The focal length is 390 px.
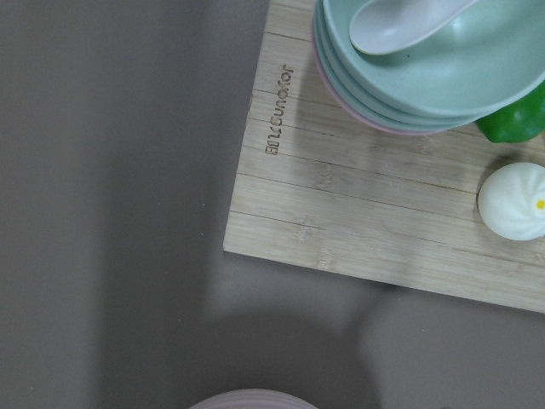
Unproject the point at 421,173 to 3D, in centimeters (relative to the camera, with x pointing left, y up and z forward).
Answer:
(-11.9, 2.4, 31.6)

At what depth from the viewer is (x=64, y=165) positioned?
1.080ft

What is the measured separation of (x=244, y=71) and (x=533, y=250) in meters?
0.278

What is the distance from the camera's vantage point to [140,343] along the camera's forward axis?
13.41 inches

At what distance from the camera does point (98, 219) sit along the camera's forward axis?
13.09 inches

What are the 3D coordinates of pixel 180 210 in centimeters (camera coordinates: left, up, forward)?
(7.9, -0.6, 33.2)

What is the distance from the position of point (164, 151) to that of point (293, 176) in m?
0.110

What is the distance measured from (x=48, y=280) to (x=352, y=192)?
267 mm

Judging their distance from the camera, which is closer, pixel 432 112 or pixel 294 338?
pixel 432 112

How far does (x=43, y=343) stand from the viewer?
34.1cm

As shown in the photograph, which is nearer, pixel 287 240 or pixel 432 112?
pixel 432 112

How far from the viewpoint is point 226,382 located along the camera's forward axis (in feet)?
1.126

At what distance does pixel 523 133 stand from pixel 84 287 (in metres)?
0.364

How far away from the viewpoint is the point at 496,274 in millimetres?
323

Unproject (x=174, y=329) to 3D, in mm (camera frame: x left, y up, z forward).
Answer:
(86, -109, 340)

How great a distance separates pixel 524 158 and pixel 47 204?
15.52 inches

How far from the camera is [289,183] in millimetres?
316

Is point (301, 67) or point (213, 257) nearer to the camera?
point (301, 67)

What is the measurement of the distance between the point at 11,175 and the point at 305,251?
0.254 meters

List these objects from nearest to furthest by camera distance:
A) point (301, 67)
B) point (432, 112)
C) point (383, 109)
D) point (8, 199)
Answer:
point (432, 112)
point (383, 109)
point (301, 67)
point (8, 199)

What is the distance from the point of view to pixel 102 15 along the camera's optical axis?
0.321 metres

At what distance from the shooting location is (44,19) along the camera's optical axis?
1.052 feet

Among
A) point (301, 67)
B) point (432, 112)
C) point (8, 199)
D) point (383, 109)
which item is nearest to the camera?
point (432, 112)
